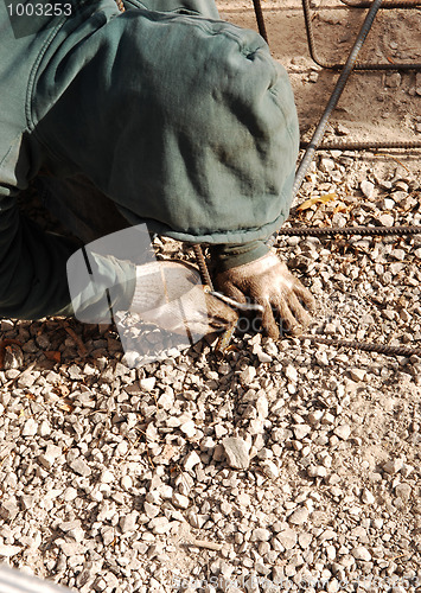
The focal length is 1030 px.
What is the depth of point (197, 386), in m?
1.473
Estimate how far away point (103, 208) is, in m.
1.423
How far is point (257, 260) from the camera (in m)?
1.502
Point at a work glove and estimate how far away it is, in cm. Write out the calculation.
Pixel: (178, 300)
Edges: (136, 279), (229, 325)
Span in the image = sqrt((229 - 136)**2 + (325 - 279)**2) = 104 px
Physical span ~ 15.0 cm
Distance from the camera = focal length * physical span / span in the image = 1030 * 15.0 / 104 = 148.6 cm
